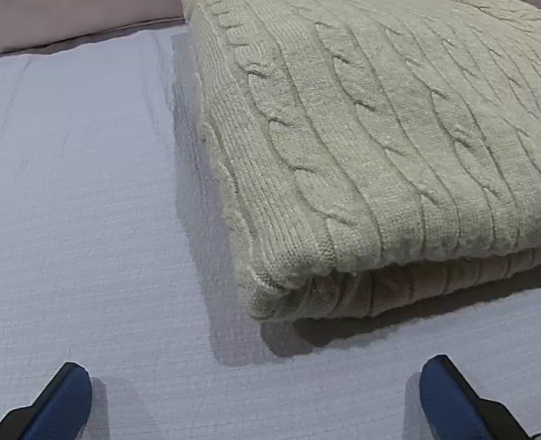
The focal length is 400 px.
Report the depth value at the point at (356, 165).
Roughly 10.3 centimetres
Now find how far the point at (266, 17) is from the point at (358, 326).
Roughly 11.4 centimetres
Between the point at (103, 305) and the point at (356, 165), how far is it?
Roughly 9.1 centimetres
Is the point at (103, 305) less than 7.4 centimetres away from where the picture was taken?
No
